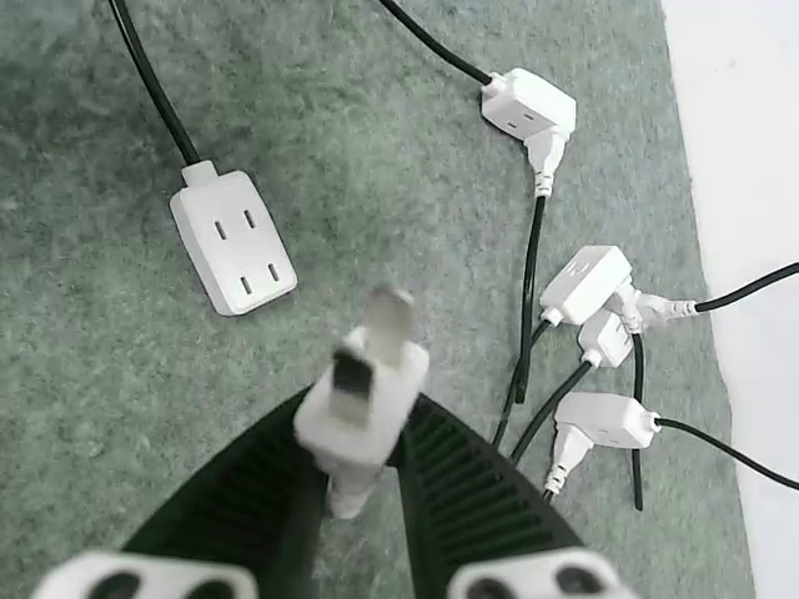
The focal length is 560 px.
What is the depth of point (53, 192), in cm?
19.3
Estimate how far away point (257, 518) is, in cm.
8.5
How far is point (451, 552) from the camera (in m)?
0.084
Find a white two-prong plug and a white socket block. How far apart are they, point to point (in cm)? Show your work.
White two-prong plug: at (367, 382), depth: about 11.1 cm
White socket block: at (235, 242), depth: about 20.9 cm
Offset in the image plane: about 6.8 cm
Depth offset = 20.9 - 11.1 = 9.8 cm
Straight-line distance = sqrt(offset in the image plane^2 + depth offset^2) = sqrt(6.8^2 + 9.8^2) = 11.9 cm
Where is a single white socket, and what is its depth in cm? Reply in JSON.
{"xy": [529, 105], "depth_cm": 29.3}
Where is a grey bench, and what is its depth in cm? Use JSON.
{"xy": [100, 374], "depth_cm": 20.0}
